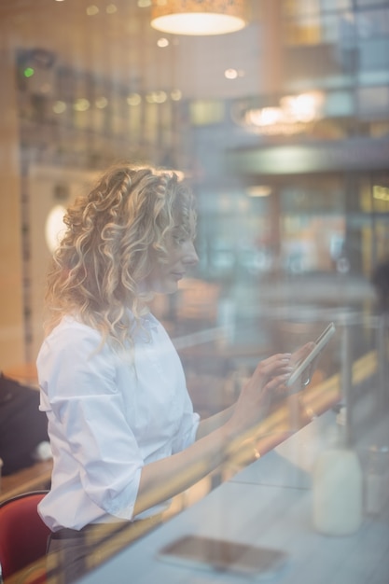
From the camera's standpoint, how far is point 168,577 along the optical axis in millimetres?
955

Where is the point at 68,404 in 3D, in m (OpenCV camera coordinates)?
(-0.18, 0.16, 1.08)

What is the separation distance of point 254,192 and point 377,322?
7925 millimetres

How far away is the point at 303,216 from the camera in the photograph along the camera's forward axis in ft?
33.4

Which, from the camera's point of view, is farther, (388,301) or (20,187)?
(388,301)

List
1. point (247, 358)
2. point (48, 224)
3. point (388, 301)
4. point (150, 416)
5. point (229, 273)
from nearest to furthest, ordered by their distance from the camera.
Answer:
point (150, 416), point (247, 358), point (48, 224), point (388, 301), point (229, 273)

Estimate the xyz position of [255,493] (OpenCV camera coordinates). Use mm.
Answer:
(93, 309, 1182)

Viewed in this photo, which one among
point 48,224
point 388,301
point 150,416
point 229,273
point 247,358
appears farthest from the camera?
point 229,273

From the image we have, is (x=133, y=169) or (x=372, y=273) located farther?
(x=372, y=273)

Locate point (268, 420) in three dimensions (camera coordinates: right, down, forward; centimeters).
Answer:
(13, 22, 130)

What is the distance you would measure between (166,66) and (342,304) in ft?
11.3

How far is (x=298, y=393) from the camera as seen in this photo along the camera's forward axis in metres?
1.26

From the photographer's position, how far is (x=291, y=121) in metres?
9.57

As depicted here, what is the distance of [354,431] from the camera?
55.7 inches

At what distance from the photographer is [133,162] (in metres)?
1.23

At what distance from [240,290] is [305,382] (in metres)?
8.58

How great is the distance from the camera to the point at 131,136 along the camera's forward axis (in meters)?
7.07

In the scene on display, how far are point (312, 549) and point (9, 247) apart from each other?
3978mm

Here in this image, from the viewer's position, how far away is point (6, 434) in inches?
75.5

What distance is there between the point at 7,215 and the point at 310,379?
3871mm

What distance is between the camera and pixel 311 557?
1.05 metres

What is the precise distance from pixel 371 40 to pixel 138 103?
7.35 feet

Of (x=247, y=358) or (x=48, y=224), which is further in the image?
(x=48, y=224)
